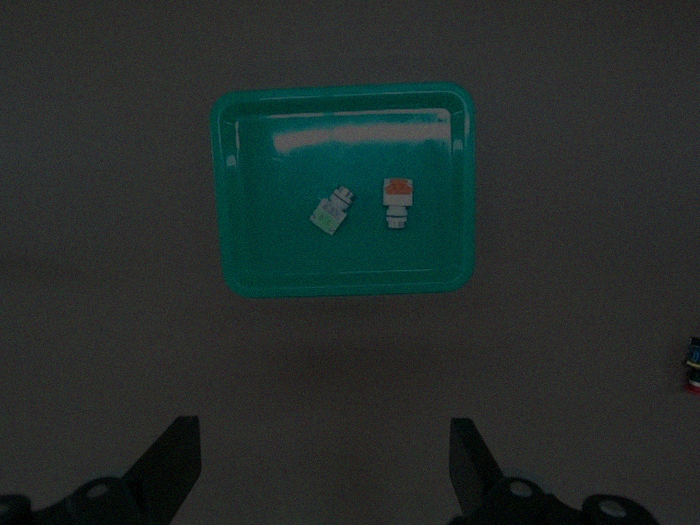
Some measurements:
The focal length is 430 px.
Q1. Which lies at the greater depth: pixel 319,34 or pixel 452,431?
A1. pixel 319,34

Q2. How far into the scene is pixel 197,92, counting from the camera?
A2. 55.2 centimeters

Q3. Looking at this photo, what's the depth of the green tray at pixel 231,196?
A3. 55.2 centimeters

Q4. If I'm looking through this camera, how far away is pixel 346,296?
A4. 58.9 centimeters

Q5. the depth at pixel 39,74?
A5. 55.3 centimeters

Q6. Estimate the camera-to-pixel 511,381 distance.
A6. 60.1 centimeters

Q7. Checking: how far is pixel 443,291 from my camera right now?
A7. 55.7 centimeters

